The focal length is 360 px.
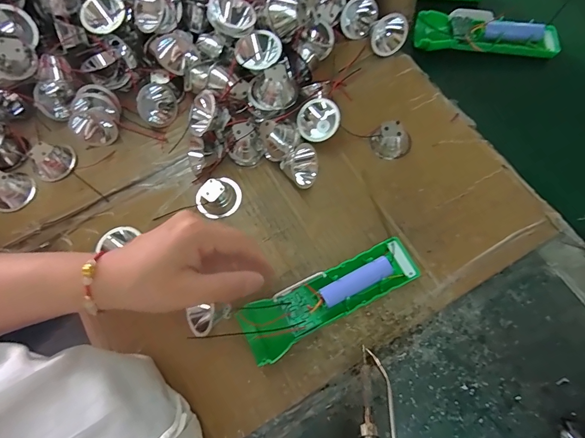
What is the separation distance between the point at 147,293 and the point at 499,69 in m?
0.462

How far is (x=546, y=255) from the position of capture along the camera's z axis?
0.327 m

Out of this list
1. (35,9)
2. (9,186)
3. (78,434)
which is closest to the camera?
(78,434)

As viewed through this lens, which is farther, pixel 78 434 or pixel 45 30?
pixel 45 30

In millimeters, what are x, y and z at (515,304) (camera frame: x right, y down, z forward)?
(197, 76, 319)

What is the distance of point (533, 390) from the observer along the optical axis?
29.5cm

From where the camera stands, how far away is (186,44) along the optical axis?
36.6 centimetres

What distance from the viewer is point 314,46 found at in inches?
14.86

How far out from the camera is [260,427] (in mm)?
302

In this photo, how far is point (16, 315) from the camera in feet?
0.824

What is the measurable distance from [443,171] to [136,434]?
0.336 meters

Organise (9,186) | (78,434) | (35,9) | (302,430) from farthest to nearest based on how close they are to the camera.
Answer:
(35,9), (9,186), (302,430), (78,434)

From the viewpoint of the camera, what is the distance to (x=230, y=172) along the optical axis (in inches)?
15.16

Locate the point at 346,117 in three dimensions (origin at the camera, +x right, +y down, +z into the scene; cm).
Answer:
(5.9, -11.0, 39.4)

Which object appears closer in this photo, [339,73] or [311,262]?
[311,262]

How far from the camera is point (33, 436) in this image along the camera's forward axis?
7.40 inches

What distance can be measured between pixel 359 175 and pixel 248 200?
0.116 meters

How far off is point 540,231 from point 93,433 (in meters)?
0.378

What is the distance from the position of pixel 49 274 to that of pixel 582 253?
1.434 ft

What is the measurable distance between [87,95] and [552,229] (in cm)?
46.6

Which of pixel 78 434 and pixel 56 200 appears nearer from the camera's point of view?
pixel 78 434

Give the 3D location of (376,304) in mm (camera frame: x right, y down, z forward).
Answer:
(76, 78, 326)

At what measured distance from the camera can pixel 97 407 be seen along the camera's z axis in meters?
0.218
